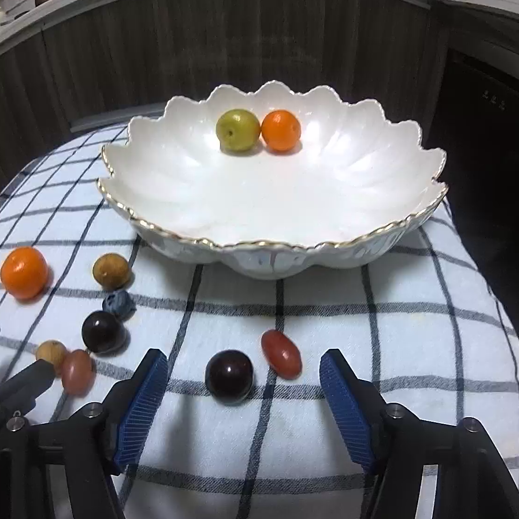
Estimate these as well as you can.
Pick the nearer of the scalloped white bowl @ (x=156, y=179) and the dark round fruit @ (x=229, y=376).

Looks like the dark round fruit.

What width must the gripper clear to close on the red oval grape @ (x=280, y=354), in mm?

About 18 mm.

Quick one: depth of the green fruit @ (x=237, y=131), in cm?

Estimated at 26.7 cm.

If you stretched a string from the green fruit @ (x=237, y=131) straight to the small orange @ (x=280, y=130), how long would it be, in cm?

approx 4.4 cm

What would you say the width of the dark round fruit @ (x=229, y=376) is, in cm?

Just about 2.4 cm.

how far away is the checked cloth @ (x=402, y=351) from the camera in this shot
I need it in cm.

The checked cloth @ (x=402, y=351) sits about 14.9 cm away.

